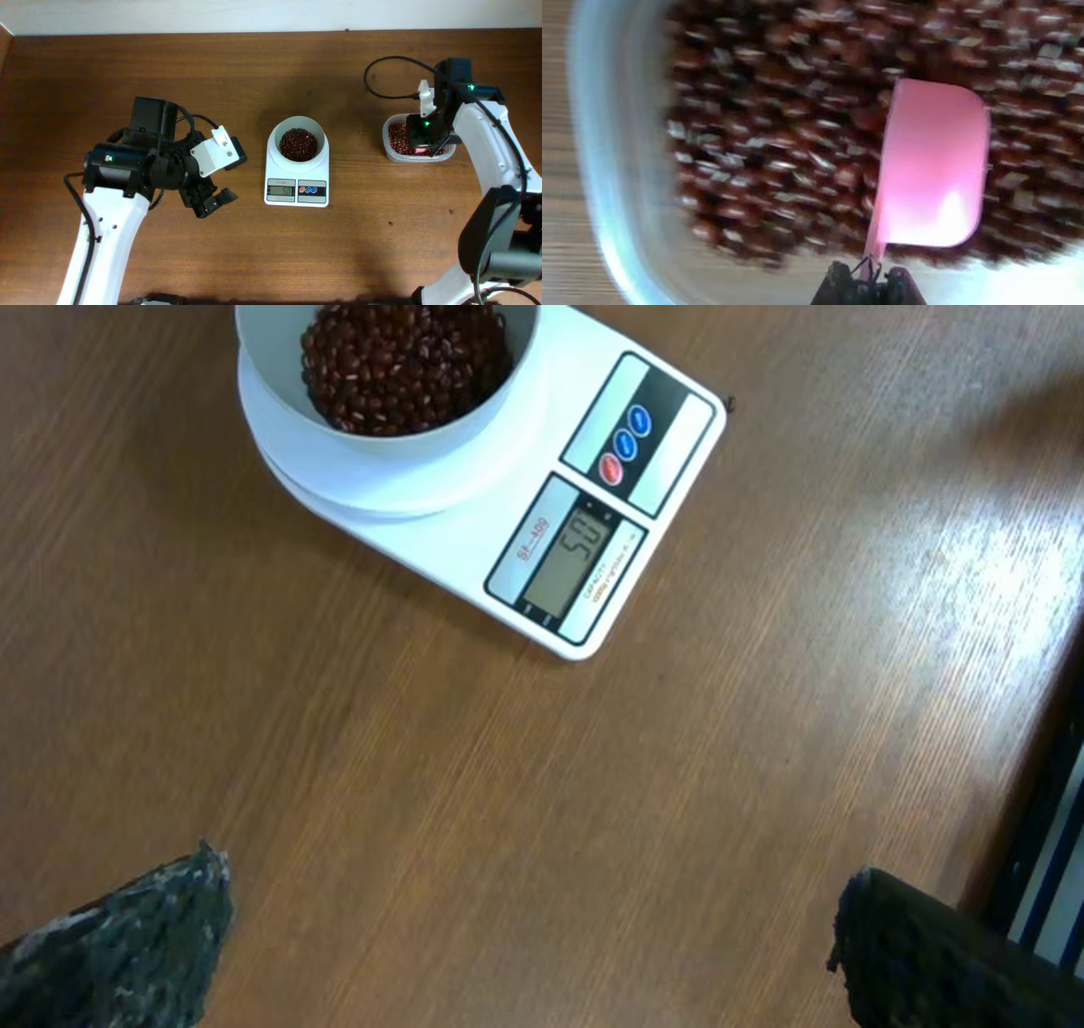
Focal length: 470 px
> How distant is the pink scoop seen at (933,166) from point (733,12)?
approx 6.3 cm
> Point (684,14) vs point (1005,273): is the first one farther from the camera?
no
> camera to the pink scoop seen at (933,166) distance pls
I'd say 11.3 cm.
> From this vantage point, how far off is point (733,12)?
11.8 cm or so.
> Point (660,186) or point (978,280): which one is farther away from the camera?
Point (978,280), by depth.
> What's the distance from my viewpoint to point (873,34)?
About 12.3 cm from the camera.
> Depth estimate for point (973,69), please.
Its depth is about 12.8 cm.
